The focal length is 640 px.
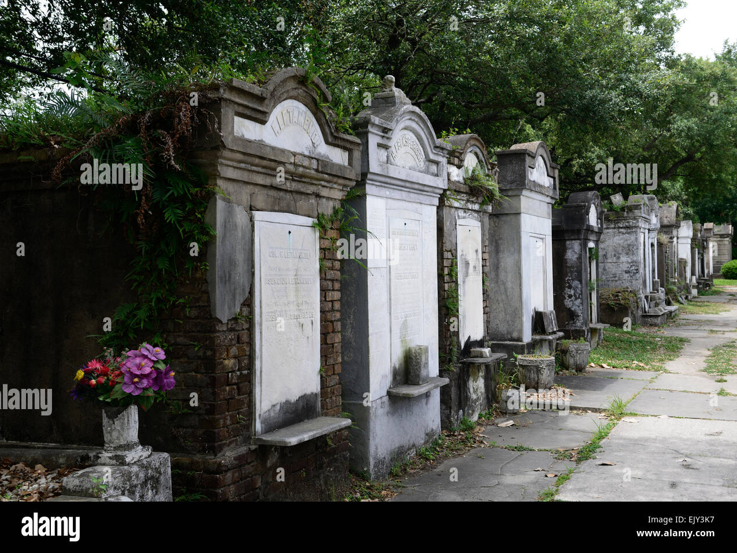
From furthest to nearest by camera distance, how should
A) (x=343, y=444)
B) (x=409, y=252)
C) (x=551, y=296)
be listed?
1. (x=551, y=296)
2. (x=409, y=252)
3. (x=343, y=444)

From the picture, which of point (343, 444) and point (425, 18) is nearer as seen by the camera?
point (343, 444)

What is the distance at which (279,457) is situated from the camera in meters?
4.55

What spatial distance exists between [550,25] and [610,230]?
24.2 feet

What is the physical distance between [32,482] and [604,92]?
1304 cm

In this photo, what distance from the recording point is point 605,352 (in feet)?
43.1

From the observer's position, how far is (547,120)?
17.1m

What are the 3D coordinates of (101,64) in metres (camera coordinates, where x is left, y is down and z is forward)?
(2.45, -1.95, 5.87)

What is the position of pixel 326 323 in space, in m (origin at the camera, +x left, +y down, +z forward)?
(0.35, 0.39, 5.31)

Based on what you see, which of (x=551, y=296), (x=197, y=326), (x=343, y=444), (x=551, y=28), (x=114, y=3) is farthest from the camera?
(x=551, y=28)

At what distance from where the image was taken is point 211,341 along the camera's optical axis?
403cm

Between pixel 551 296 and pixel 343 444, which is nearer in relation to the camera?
pixel 343 444

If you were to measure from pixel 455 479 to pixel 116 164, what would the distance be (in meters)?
3.88

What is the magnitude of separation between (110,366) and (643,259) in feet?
58.3

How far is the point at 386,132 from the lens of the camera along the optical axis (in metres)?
5.94

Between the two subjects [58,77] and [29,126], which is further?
[58,77]

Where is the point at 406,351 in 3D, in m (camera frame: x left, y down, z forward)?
(-0.39, 0.75, 6.42)

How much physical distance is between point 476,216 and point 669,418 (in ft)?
11.2

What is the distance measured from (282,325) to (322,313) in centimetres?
64

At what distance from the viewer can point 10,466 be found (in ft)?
14.1

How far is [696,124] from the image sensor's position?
71.1 ft

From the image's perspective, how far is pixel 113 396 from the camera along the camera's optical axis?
3428mm
